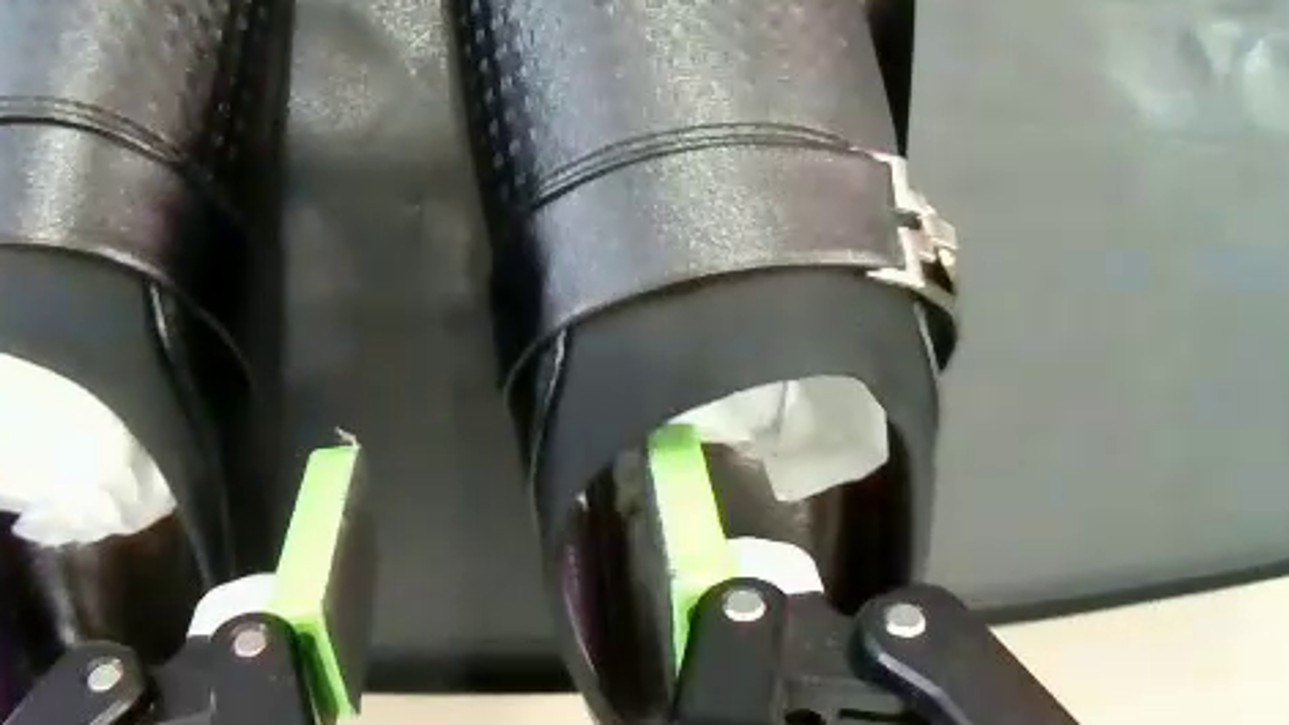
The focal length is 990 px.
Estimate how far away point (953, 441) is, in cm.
24.4
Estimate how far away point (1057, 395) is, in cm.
24.3
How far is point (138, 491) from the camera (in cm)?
18.2
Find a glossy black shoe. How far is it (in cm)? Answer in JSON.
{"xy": [666, 61], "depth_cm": 15.8}
